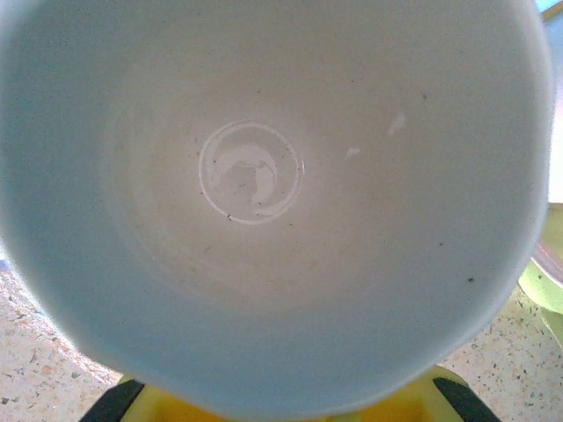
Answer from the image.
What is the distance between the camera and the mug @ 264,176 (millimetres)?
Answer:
Looks like 144 millimetres.
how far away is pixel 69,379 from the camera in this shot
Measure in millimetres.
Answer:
Close to 139 millimetres.
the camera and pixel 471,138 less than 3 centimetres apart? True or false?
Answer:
false
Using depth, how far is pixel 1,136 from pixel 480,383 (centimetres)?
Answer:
I get 22.7 centimetres.
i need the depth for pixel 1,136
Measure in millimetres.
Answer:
Roughly 53 millimetres from the viewpoint.
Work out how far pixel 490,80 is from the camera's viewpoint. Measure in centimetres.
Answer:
I'd estimate 6.5 centimetres.
